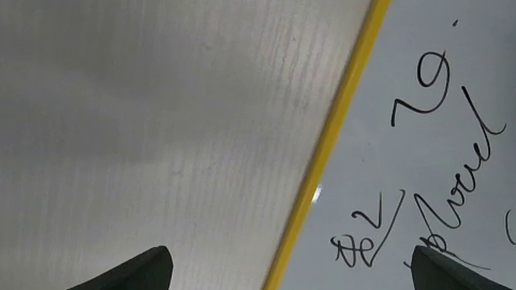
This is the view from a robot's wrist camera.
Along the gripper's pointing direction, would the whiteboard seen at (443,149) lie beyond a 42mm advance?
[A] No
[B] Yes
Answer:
B
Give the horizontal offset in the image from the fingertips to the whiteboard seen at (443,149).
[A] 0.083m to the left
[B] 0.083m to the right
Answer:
B
